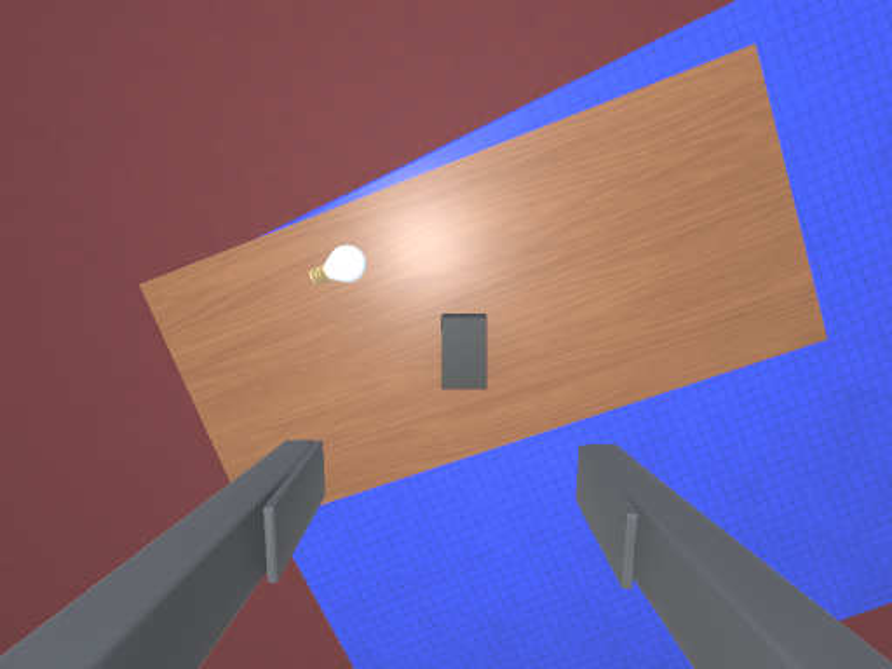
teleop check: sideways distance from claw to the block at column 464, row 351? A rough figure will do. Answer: right by 0.01 m
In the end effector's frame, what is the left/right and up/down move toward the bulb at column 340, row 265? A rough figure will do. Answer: left by 0.09 m and up by 0.06 m
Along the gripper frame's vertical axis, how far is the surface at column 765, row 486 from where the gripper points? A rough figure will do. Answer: down by 0.15 m
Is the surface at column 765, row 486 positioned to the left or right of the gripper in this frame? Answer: right
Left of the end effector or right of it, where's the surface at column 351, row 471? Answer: left
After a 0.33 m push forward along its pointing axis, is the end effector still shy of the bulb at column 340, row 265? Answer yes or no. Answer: no
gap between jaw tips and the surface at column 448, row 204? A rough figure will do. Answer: 0.30 m
